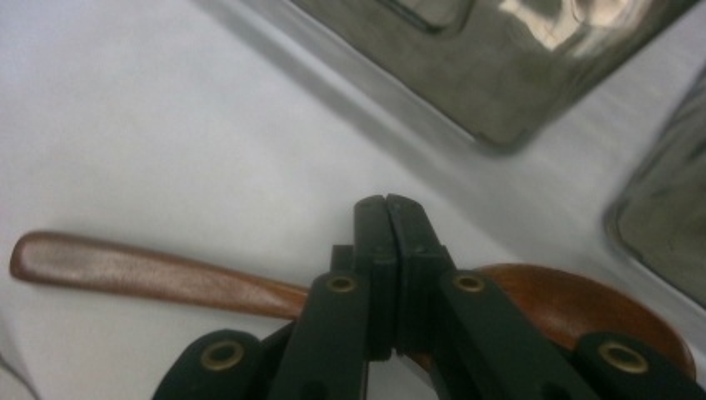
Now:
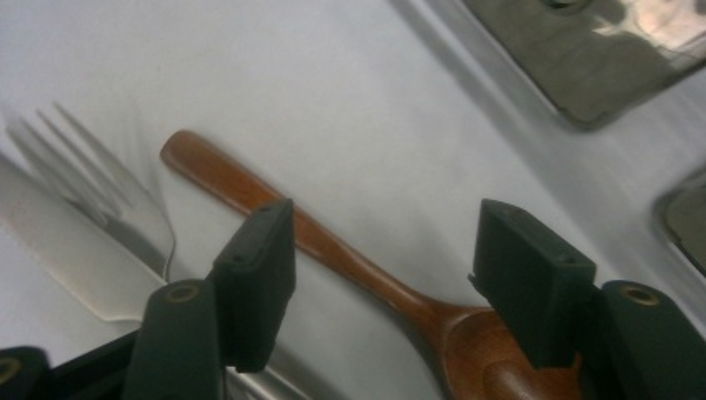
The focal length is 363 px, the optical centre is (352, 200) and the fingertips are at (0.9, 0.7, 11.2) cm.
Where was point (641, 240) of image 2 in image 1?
[599, 261]
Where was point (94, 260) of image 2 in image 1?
out of view
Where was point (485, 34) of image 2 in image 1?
[375, 67]
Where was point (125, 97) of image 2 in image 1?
out of view
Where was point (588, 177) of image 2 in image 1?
[525, 204]
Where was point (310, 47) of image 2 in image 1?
[178, 126]
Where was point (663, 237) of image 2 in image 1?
[622, 255]
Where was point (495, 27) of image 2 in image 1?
[383, 60]
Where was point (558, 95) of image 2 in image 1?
[470, 121]
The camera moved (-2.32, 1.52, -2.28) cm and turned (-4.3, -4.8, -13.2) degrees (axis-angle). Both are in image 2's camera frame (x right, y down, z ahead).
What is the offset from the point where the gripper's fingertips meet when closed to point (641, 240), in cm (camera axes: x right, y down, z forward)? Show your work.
Match in image 1: (599, 261)
Lens distortion: small
Without the rotation = (599, 261) rotated by (4.3, 4.8, 13.2) degrees = (623, 297)
Disparity in y = 297 - 240 = 57 px
Pixels from centre = 297 - 200 = 97 px
Depth = (focal length × move down - pixels from centre × move ahead) / disparity = (363 × 1.52 - 97 × (-2.28)) / 57 = (551.76 - (-221.16)) / 57 = 772.92 / 57 = 13.6 cm
Right of the camera ≈ 11.0 cm
Down from the camera ≈ 1.5 cm
From the fingertips = (right, down, depth) - fingertips = (11.0, 1.5, 13.6) - (0.9, 0.7, 11.2) = (10.1, 0.8, 2.4) cm
Is that point where the fingertips would close? no
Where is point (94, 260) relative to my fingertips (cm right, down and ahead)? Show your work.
Match in image 1: out of view, so can't triangulate
Depth by eye ≈ 12.0 cm
Right of the camera = (x - centre x) × depth / focal length = (94 - 352) × 12.0 / 363 = -8.5 cm
Down from the camera = (y - centre y) × depth / focal length = (260 - 200) × 12.0 / 363 = 2.0 cm
From the fingertips = (right, down, depth) - fingertips = (-8.5, 2.0, 12.0) - (0.9, 0.7, 11.2) = (-9.4, 1.3, 0.8) cm
Is that point where the fingertips would close? no
